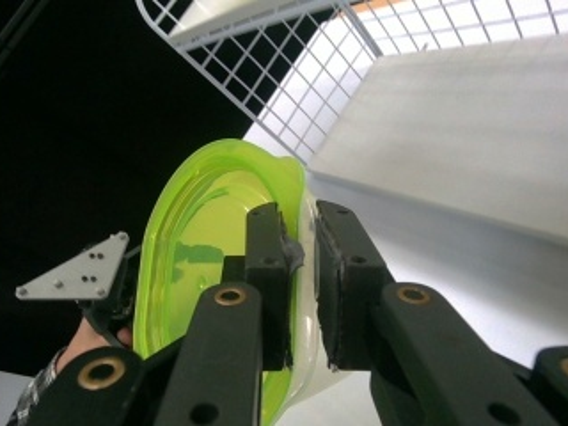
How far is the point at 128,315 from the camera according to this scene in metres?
0.343

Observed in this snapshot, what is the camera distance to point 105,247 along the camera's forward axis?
33.1 cm

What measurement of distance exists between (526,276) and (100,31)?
1.139 meters

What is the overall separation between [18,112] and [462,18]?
1039 millimetres

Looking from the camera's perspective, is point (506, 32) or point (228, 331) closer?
point (228, 331)

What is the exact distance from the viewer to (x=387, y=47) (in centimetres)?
43.6

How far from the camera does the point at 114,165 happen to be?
1.141m

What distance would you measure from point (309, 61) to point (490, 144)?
0.344 metres

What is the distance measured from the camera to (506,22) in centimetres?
31.1

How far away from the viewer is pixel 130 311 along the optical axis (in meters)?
0.345

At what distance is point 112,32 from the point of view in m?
1.033

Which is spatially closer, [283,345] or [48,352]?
[283,345]

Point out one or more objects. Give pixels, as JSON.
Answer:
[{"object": "white wire basket", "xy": [261, 73]}]

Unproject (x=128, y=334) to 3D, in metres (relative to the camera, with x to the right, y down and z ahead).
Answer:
(-0.139, 0.109, 0.336)

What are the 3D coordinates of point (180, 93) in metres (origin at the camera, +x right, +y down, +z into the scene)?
(-0.322, -0.371, 1.179)

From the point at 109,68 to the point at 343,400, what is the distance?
42.78 inches

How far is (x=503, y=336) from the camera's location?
0.230 meters

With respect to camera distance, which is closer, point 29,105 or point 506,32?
point 506,32
